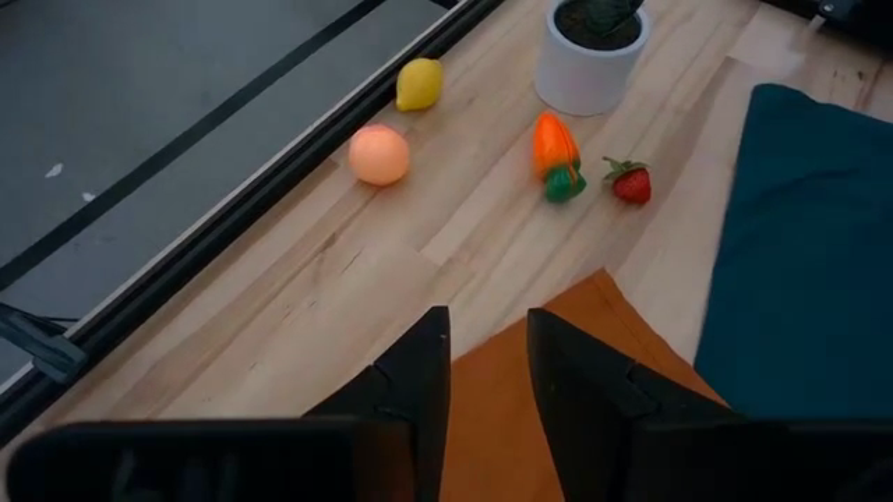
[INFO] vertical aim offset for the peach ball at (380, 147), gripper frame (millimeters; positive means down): -11
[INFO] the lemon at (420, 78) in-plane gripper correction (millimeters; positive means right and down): (-39, -67)
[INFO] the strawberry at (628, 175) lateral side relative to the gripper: right
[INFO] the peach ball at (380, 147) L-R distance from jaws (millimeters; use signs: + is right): -70
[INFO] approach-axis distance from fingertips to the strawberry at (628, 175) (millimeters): 298
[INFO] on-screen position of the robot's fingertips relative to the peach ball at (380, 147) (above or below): below
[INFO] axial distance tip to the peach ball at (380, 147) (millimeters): 294
